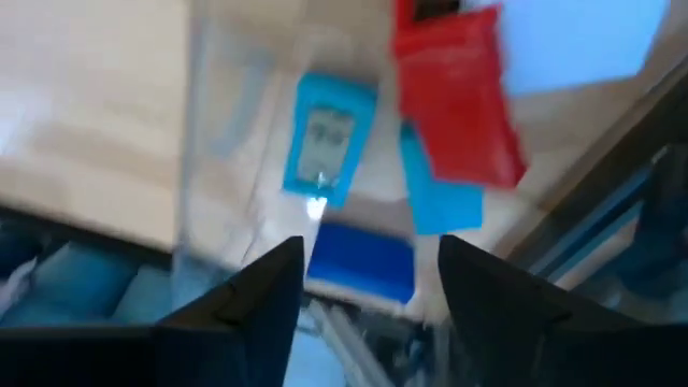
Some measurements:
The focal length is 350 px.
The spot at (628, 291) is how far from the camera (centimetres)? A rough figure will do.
18 cm from the camera.
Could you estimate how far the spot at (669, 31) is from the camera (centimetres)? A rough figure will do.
Estimated at 13 cm.
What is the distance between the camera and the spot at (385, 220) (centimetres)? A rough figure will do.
The spot at (385, 220) sits about 22 cm away.
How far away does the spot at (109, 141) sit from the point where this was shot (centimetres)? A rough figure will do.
21 cm or so.
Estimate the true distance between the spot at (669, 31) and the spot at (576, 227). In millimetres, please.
Around 92 mm.
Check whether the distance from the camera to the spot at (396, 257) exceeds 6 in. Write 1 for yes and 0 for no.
1
